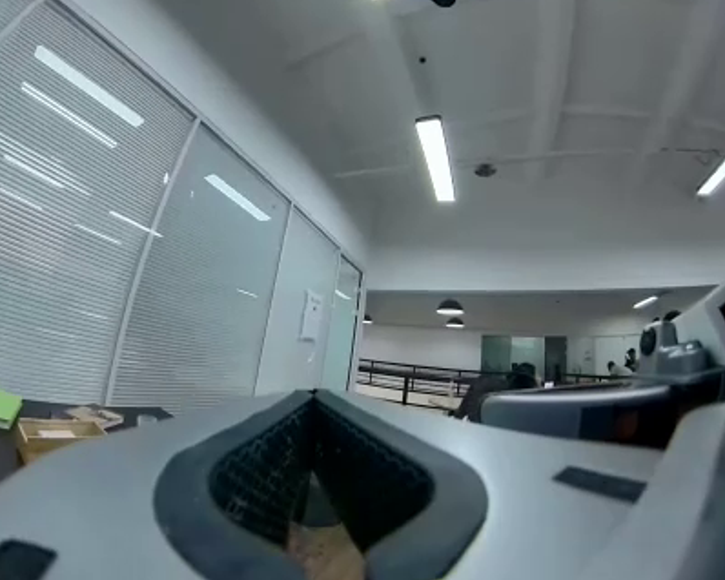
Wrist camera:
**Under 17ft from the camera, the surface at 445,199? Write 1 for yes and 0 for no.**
1

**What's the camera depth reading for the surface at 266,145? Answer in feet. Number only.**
6.1

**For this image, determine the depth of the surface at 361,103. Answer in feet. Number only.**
8.1

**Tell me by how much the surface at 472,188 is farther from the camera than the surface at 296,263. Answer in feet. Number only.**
4.8

